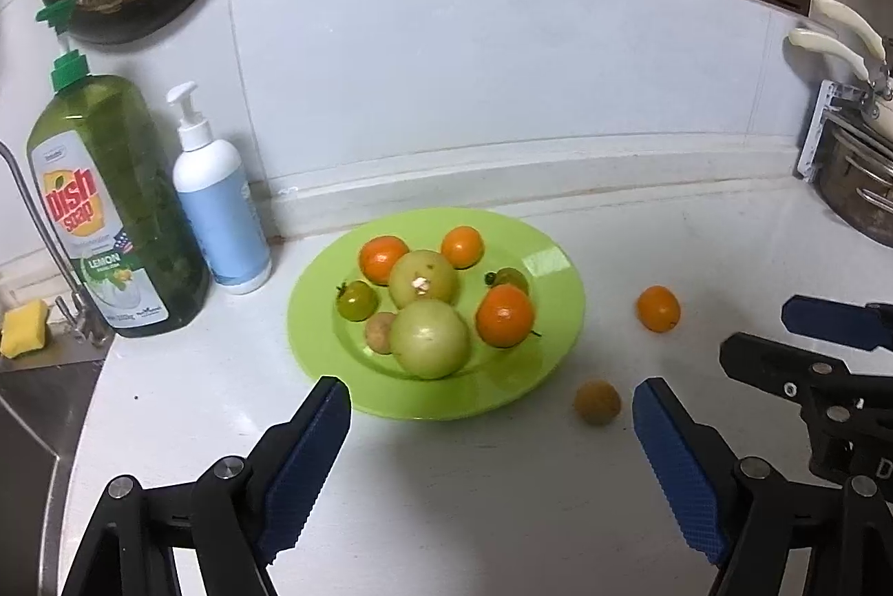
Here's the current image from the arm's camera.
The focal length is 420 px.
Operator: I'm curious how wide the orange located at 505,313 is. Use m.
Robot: 0.037
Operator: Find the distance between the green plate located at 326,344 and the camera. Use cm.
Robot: 27.2
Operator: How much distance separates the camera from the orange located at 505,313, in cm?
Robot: 26.4
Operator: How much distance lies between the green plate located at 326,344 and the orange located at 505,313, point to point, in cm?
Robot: 12.5
